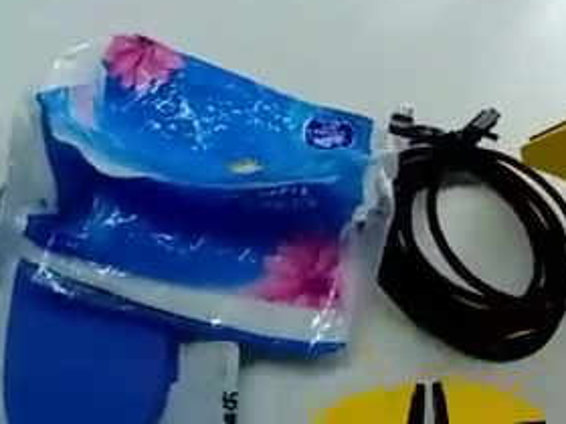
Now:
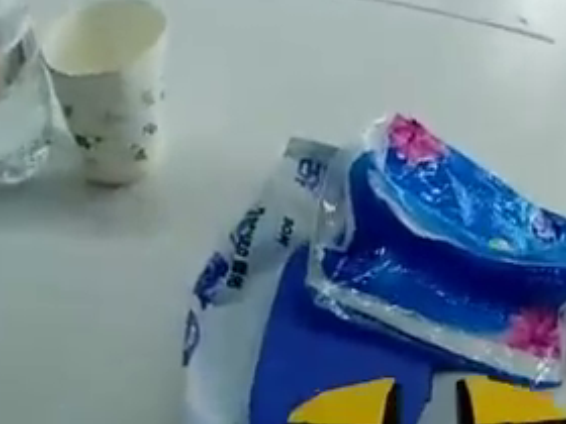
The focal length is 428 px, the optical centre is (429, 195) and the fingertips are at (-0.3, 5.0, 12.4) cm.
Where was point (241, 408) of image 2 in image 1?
[1, 407]
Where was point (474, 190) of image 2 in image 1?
[217, 103]
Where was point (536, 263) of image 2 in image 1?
[272, 183]
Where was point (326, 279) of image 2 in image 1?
[42, 250]
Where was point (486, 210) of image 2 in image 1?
[234, 126]
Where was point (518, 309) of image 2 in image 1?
[276, 248]
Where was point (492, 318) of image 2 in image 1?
[237, 264]
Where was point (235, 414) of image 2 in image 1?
out of view
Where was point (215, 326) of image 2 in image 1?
out of view
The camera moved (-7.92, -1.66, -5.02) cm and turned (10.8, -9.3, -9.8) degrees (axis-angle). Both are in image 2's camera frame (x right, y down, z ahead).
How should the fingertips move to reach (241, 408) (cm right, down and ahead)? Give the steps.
In image 1: (1, 407)
Lens distortion: too large to triangulate
Depth by eye ≈ 13.8 cm
Right of the camera ≈ -7.2 cm
Down from the camera ≈ 8.2 cm
From the fingertips = (right, down, depth) − fingertips = (-7.2, 8.2, 13.8) − (-0.3, 5.0, 12.4) = (-6.9, 3.2, 1.4) cm
Between the fingers? no
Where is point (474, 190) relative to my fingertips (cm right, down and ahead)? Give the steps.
In image 1: (217, 103)
Lens distortion: too large to triangulate
Depth by eye ≈ 22.5 cm
Right of the camera = (x − centre x) × depth ÷ focal length = (474 − 429) × 22.5 ÷ 428 = 2.4 cm
Down from the camera = (y − centre y) × depth ÷ focal length = (190 − 195) × 22.5 ÷ 428 = -0.3 cm
From the fingertips = (right, down, depth) − fingertips = (2.4, -0.3, 22.5) − (-0.3, 5.0, 12.4) = (2.7, -5.3, 10.1) cm
Between the fingers? no
